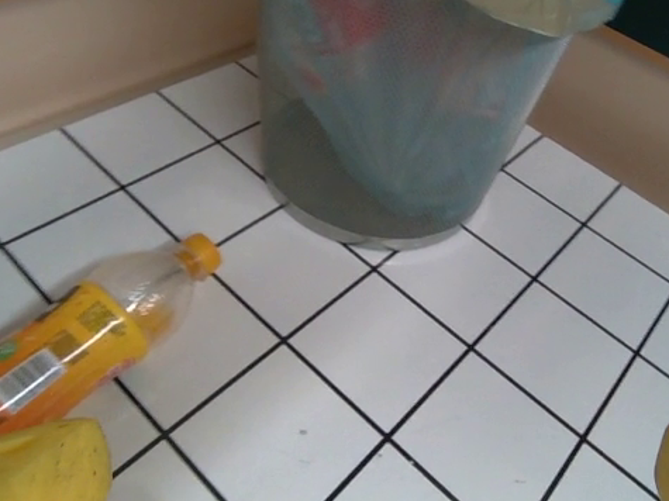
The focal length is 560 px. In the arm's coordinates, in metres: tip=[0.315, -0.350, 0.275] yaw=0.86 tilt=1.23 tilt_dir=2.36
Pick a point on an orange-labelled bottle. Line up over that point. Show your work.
Orange-labelled bottle: at (61, 355)
Spot straight below the gripper: below the image
Offset right in the image ≈ -0.142 m
Offset up in the image ≈ 0.126 m
Image right, in the arm's axes = (cos(yaw), sin(yaw)) = (cos(0.86), sin(0.86)) = (0.652, 0.758)
Image up, in the arm's axes = (-sin(yaw), cos(yaw)) = (-0.758, 0.652)
Move = offset right × image right + offset up × image up = -0.142 × (0.652, 0.758) + 0.126 × (-0.758, 0.652) = (-0.188, -0.025) m
Goal = tip + move = (0.315, -0.350) + (-0.188, -0.025) = (0.127, -0.375) m
Length of the move = √((-0.188)² + (-0.025)²) = 0.190 m
Lined up already (within 0.02 m)? 0.190 ≥ 0.02, so no
